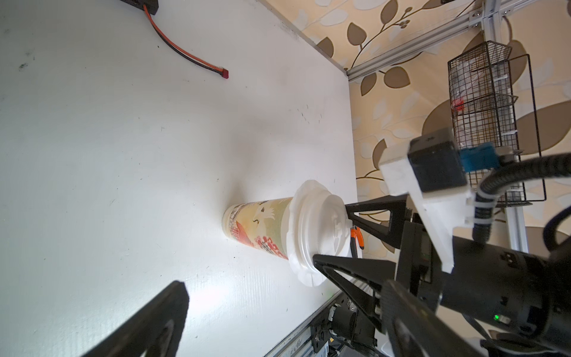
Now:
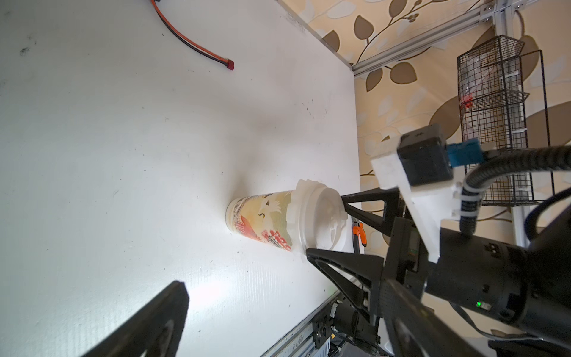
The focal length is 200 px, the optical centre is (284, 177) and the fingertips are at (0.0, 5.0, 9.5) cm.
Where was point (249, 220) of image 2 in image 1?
[244, 226]
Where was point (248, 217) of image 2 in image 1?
[243, 223]
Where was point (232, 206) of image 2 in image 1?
[229, 212]
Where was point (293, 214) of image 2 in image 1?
[290, 221]
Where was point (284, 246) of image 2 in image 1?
[276, 252]
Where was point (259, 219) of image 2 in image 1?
[253, 225]
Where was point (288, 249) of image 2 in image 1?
[280, 255]
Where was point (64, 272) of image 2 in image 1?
[61, 281]
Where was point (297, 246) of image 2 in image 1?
[293, 252]
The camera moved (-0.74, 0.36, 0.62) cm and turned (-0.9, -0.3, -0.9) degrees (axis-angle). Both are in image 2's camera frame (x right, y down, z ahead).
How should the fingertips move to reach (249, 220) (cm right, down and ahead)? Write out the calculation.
Match in image 1: (244, 226)
Lens distortion: small
With the camera's turn undone = (244, 226) rotated by (0.9, 0.3, 0.9) degrees = (244, 222)
Disparity in x = 244 - 249 = -5 px, too small to triangulate
Estimated depth ≈ 27.9 cm
Right of the camera ≈ -5.0 cm
Down from the camera ≈ 5.6 cm
From the fingertips = (right, down, depth) - fingertips = (-5.0, 5.6, 27.9) - (0.0, 5.0, 9.5) = (-5.0, 0.6, 18.4) cm
Would closing now pinch that exact spot? no
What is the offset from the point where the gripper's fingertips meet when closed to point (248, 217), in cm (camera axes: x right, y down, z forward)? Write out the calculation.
Match in image 1: (243, 223)
Lens distortion: small
With the camera's turn undone = (243, 223) rotated by (0.9, 0.3, 0.9) degrees = (244, 219)
Disparity in x = 244 - 248 = -4 px, too small to triangulate
Estimated depth ≈ 28.1 cm
Right of the camera ≈ -5.1 cm
Down from the camera ≈ 5.3 cm
From the fingertips = (right, down, depth) - fingertips = (-5.1, 5.3, 28.1) - (0.0, 5.0, 9.5) = (-5.1, 0.3, 18.6) cm
Would closing now pinch that exact spot? no
